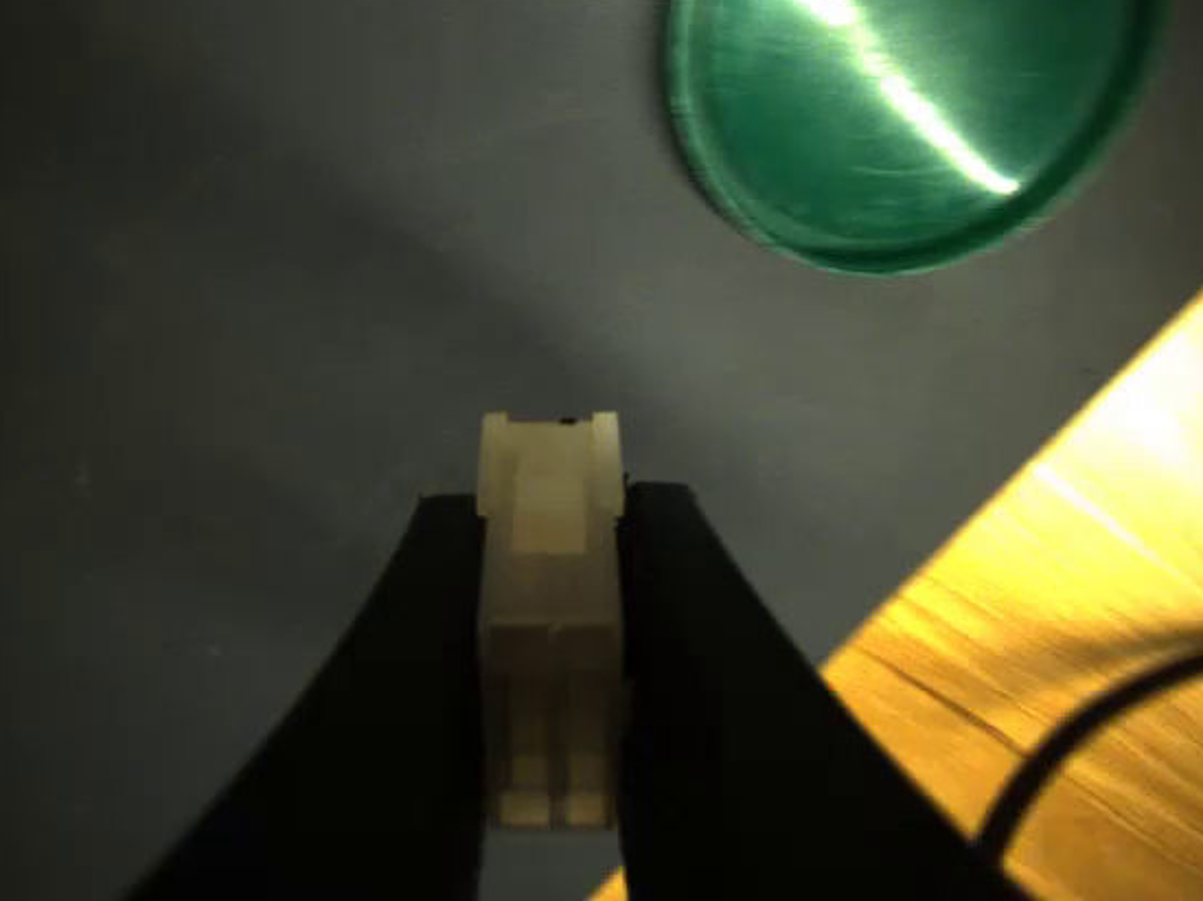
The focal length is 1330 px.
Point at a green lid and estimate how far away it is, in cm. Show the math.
Pixel: (910, 33)
Opposite edges: (669, 60), (1144, 60)
Size in the image = 1144 - 669 = 475 px
Actual size ≈ 7.0 cm
Distance = focal length * actual size / size in the image = 1330 * 7.0 / 475 = 19.6 cm
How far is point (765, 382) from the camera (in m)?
0.21
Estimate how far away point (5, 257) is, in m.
0.20
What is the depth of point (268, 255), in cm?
20.4
